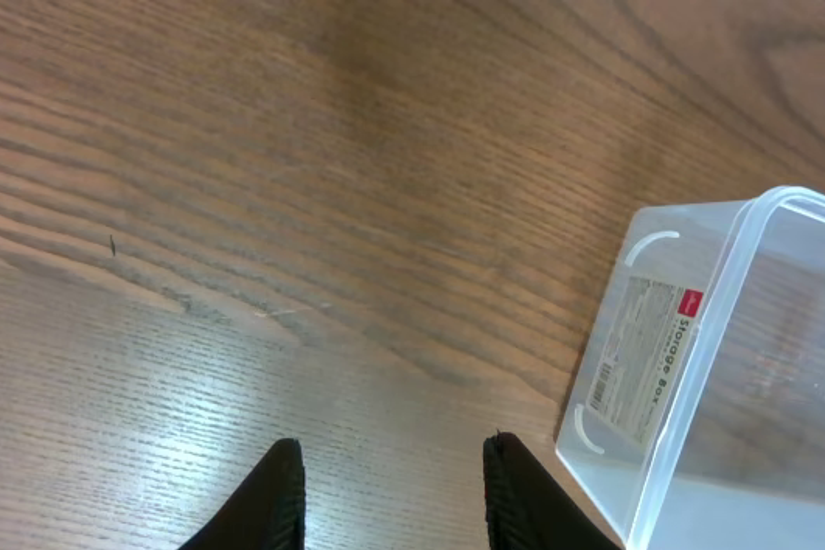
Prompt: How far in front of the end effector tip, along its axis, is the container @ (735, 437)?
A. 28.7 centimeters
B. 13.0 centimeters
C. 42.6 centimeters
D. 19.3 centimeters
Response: D

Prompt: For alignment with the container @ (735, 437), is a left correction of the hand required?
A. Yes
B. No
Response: B

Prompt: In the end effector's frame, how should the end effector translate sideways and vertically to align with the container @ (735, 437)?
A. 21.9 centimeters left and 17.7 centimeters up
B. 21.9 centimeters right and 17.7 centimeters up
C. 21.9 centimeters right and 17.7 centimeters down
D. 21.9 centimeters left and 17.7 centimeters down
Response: C

